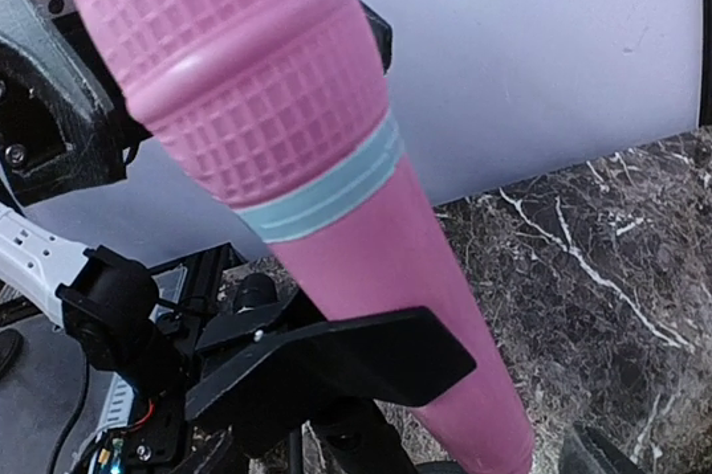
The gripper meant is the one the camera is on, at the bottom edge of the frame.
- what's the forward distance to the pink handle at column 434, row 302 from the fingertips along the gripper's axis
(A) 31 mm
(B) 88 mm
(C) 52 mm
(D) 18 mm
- (D) 18 mm
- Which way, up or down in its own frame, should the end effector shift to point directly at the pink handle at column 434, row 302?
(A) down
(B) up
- (B) up
